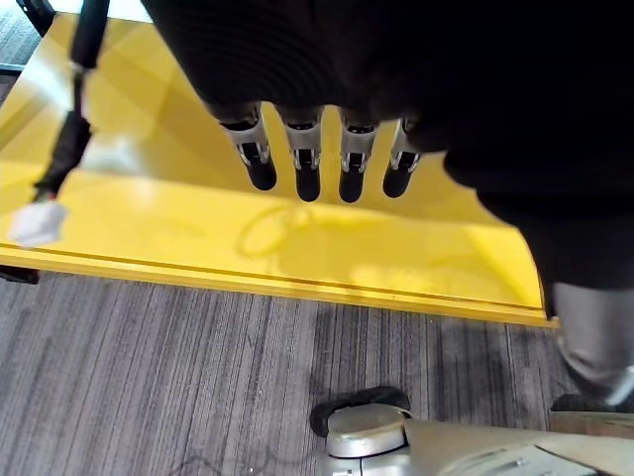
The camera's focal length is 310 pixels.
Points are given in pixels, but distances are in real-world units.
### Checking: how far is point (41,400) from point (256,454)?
About 0.407 m

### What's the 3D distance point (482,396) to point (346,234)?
About 0.442 m

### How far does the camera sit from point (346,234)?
About 0.399 m

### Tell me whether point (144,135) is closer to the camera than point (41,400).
Yes

